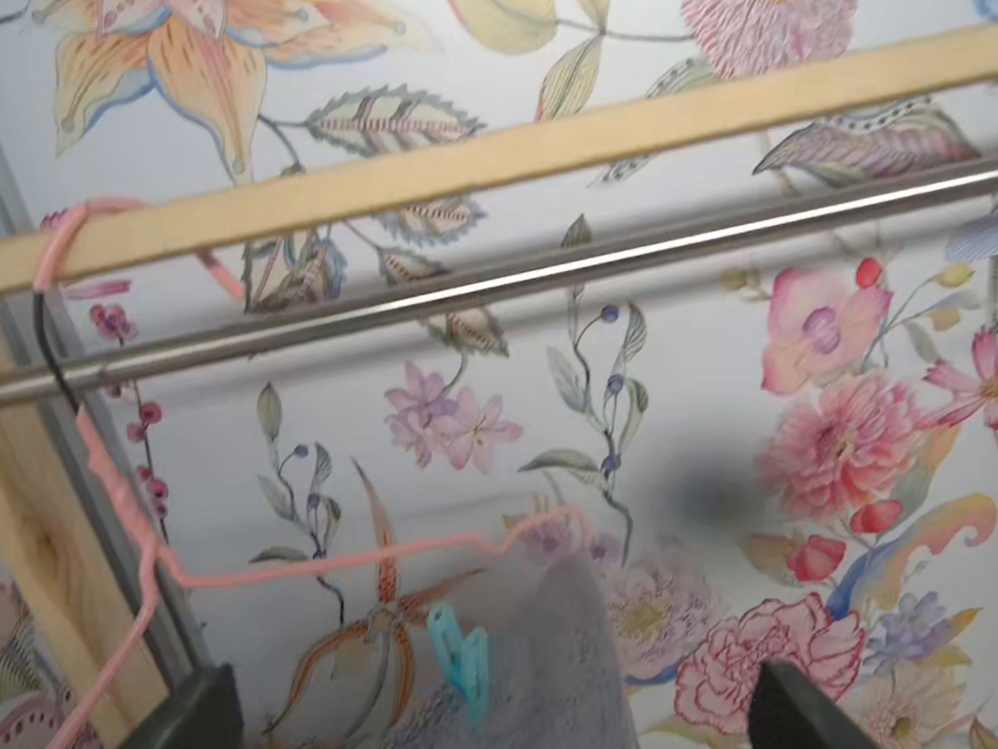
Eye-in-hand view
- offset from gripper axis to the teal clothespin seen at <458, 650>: left 1.7 centimetres, down 15.3 centimetres
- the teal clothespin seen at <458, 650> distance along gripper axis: 13.2 centimetres
